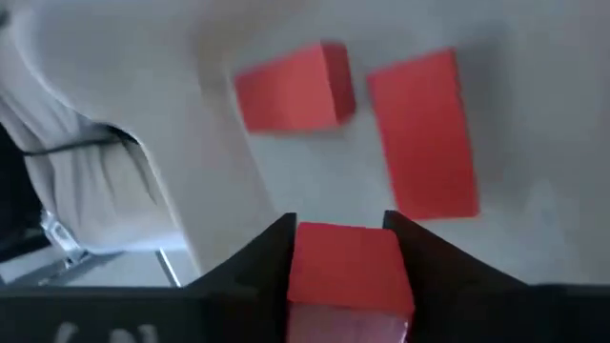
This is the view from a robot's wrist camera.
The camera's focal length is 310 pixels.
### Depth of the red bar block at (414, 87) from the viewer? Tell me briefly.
The camera is separated from the red bar block at (414, 87) by 117 millimeters.

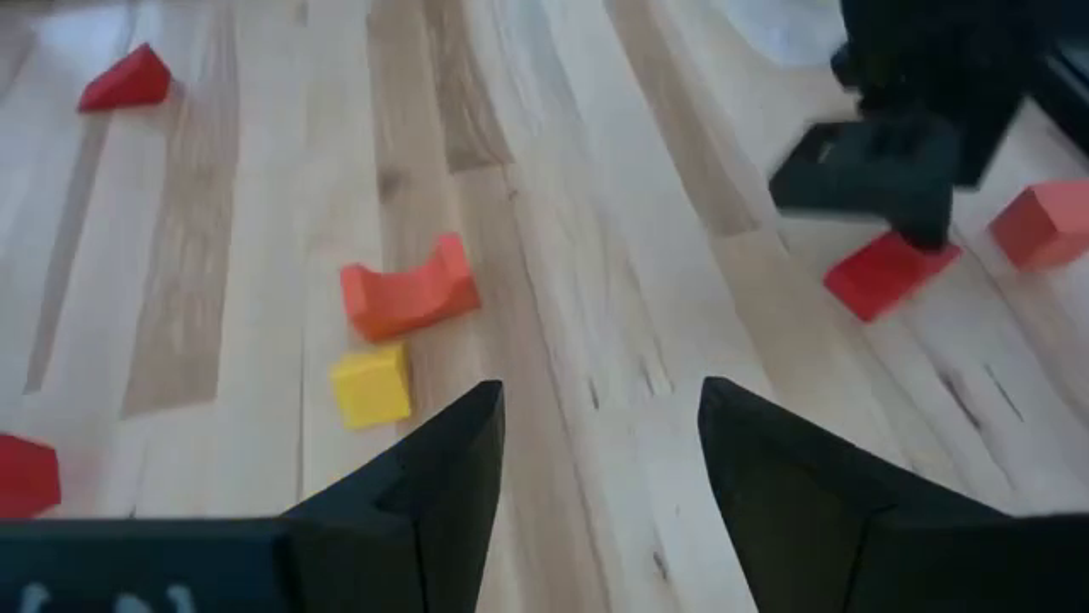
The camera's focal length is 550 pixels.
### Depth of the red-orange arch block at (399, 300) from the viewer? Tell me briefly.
The camera is separated from the red-orange arch block at (399, 300) by 276 millimeters.

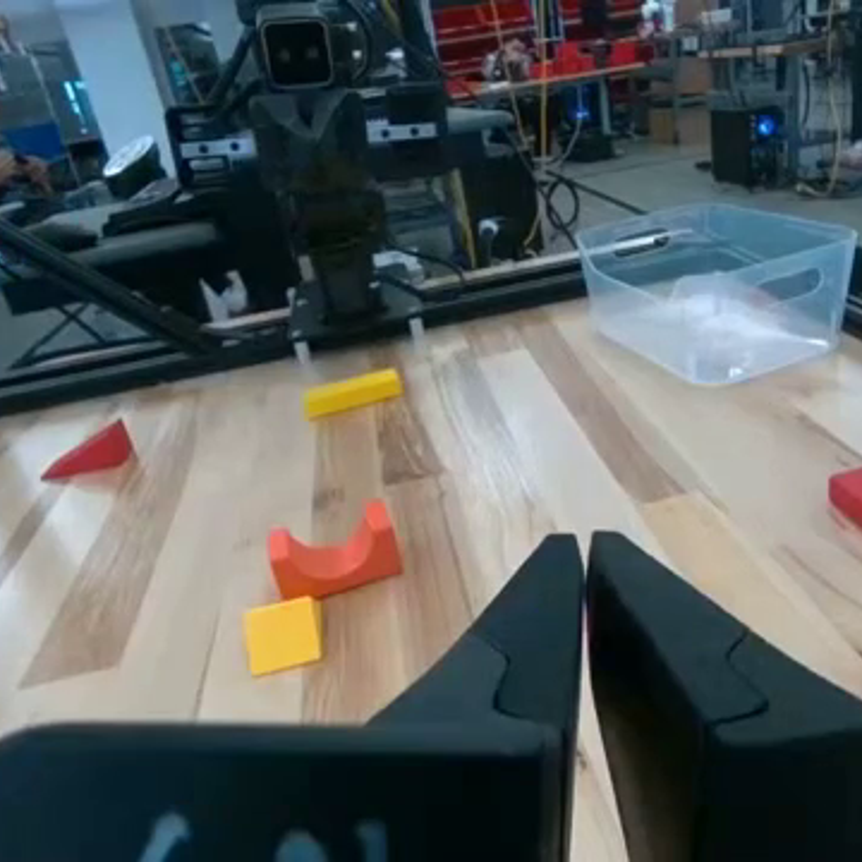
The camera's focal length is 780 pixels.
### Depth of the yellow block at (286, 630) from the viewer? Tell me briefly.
The camera is separated from the yellow block at (286, 630) by 351 millimeters.

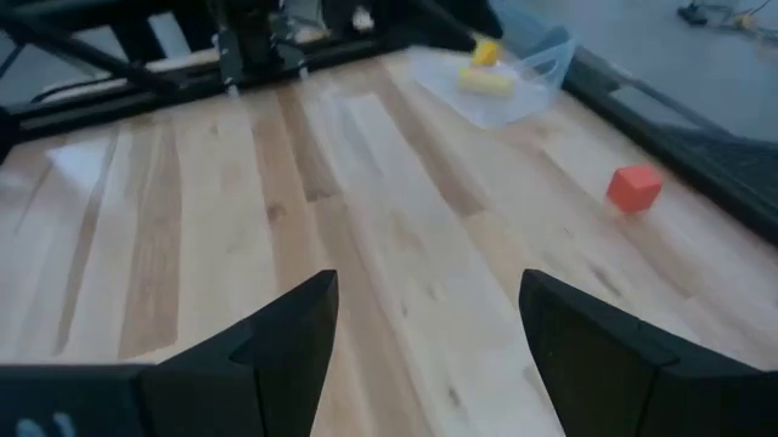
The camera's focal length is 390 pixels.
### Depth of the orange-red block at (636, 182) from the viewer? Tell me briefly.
The camera is separated from the orange-red block at (636, 182) by 359 millimeters.

